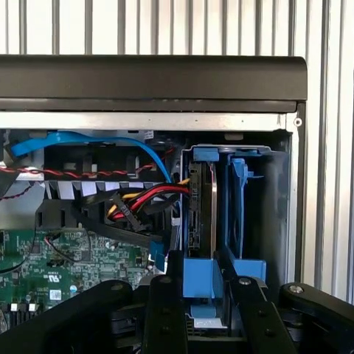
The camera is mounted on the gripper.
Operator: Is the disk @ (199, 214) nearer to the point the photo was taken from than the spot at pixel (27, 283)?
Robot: yep
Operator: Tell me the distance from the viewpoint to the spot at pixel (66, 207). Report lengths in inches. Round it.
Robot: 10in
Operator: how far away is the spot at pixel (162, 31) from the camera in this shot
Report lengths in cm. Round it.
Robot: 35cm
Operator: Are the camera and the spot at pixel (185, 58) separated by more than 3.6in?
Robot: yep
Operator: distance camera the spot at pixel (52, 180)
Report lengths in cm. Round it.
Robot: 24cm
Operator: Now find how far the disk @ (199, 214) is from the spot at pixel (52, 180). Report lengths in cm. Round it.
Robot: 13cm
